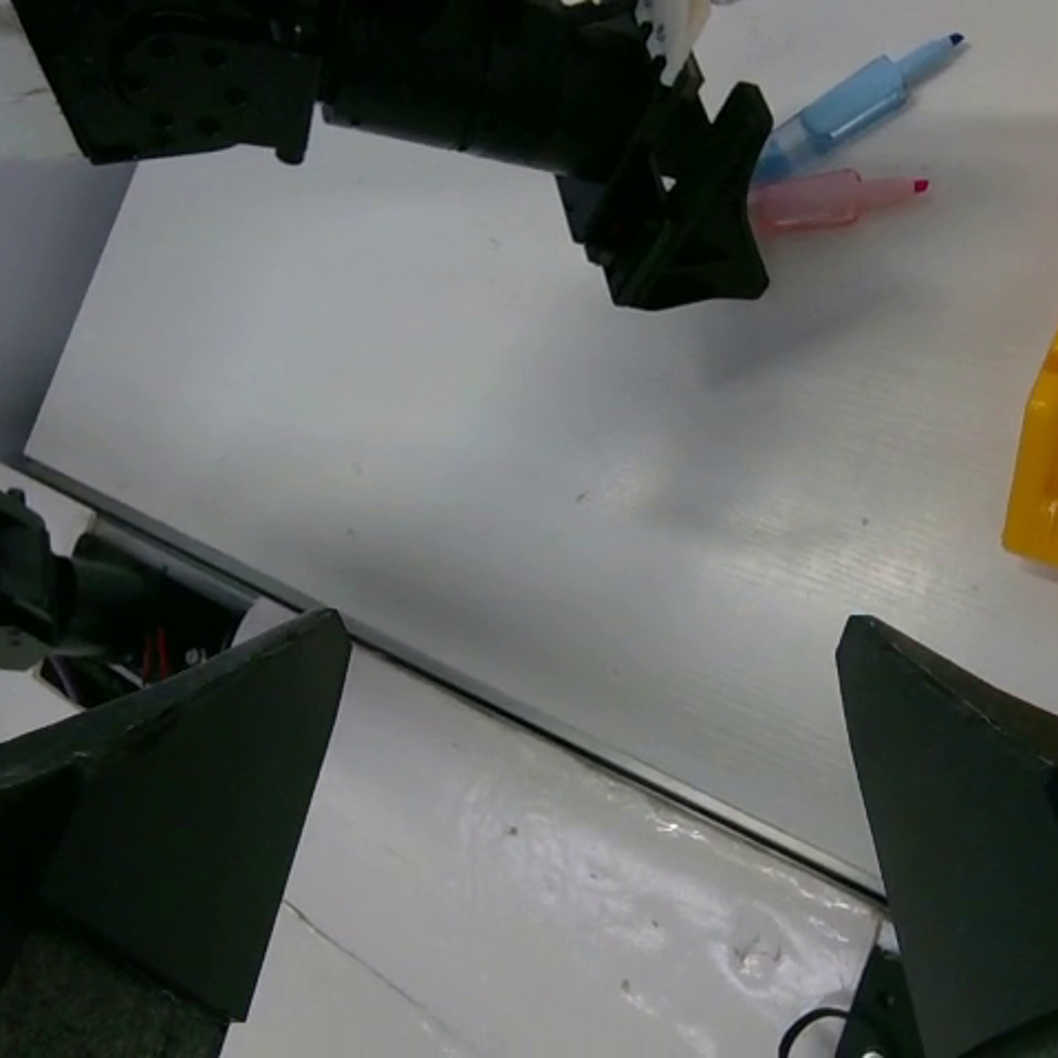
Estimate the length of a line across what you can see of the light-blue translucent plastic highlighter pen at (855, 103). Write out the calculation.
True span ≈ 2.6 cm
Endpoints: (841, 82), (870, 126)
Span in pixels = √((870 - 841)² + (126 - 82)²) = 53 px
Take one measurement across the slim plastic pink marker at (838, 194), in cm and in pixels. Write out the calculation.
True span ≈ 2.6 cm
Endpoints: (835, 173), (844, 225)
Span in pixels = √((844 - 835)² + (225 - 173)²) = 53 px
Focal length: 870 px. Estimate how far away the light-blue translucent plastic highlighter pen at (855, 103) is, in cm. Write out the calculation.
Distance from the camera = focal length × true span / span in pixels = 870 × 2.6 / 53 = 42.7 cm
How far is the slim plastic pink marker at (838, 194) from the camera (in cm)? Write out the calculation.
Distance from the camera = focal length × true span / span in pixels = 870 × 2.6 / 53 = 42.7 cm
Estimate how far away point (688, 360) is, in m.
0.436
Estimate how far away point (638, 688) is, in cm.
41.1
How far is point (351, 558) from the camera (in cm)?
51.9
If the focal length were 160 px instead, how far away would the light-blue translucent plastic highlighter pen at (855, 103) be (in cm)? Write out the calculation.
Distance from the camera = focal length × true span / span in pixels = 160 × 2.6 / 53 = 7.8 cm
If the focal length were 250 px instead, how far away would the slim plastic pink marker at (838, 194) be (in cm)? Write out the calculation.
Distance from the camera = focal length × true span / span in pixels = 250 × 2.6 / 53 = 12.3 cm
